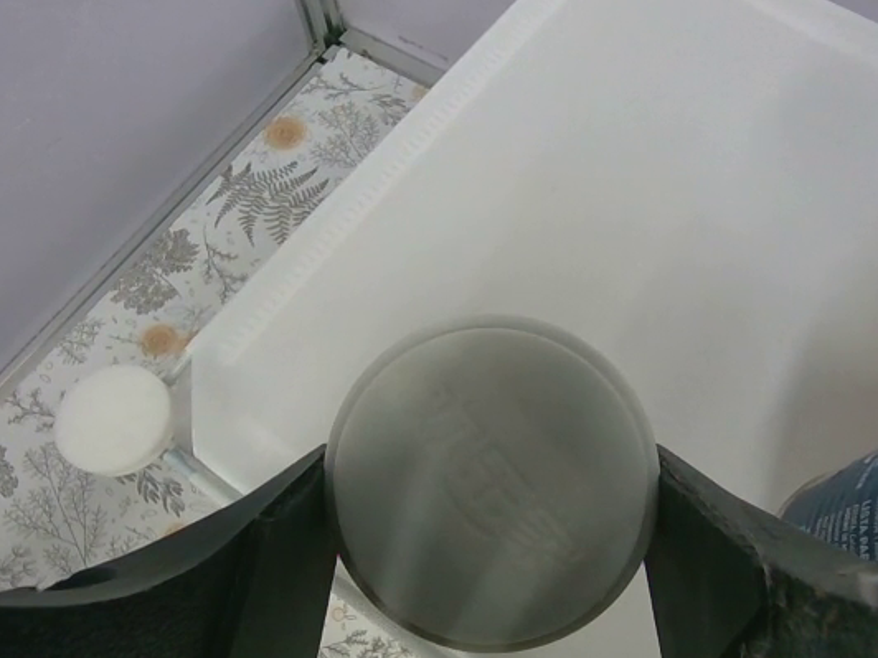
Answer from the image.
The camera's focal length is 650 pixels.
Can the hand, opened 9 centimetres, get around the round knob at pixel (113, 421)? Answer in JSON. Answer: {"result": true}
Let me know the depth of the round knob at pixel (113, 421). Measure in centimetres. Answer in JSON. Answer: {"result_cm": 20.0}
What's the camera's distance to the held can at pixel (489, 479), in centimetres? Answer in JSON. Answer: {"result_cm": 12.8}
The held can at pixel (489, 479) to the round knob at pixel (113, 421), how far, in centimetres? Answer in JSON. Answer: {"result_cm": 13.8}
